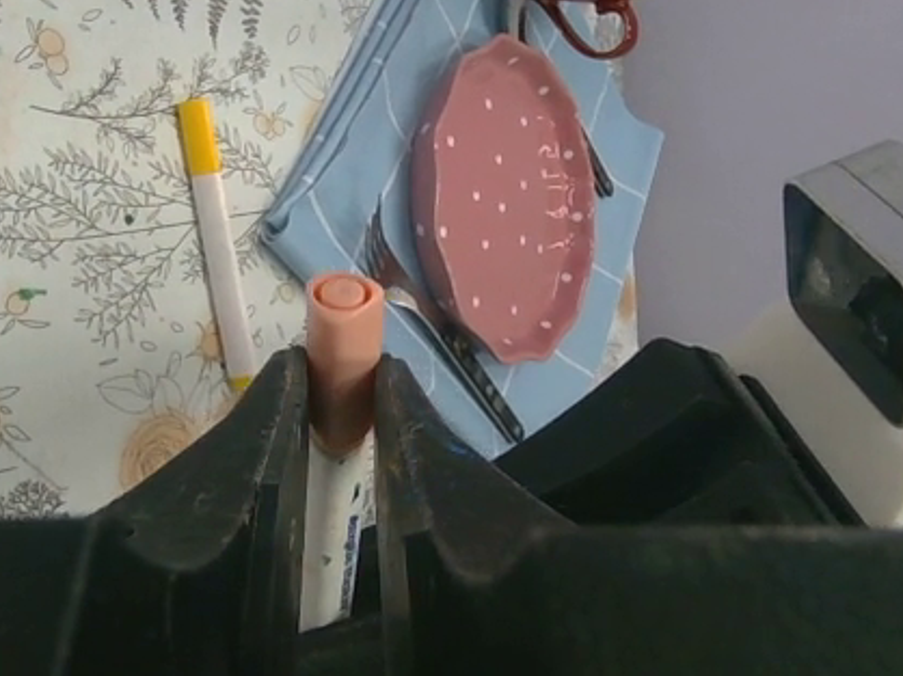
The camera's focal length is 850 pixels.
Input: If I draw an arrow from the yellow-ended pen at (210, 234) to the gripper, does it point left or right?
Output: Right.
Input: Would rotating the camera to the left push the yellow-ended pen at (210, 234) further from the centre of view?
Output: No.
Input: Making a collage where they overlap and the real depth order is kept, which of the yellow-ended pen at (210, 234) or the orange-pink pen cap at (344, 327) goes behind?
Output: The yellow-ended pen.
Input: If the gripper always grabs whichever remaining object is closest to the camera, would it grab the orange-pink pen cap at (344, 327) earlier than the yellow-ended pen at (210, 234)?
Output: Yes.
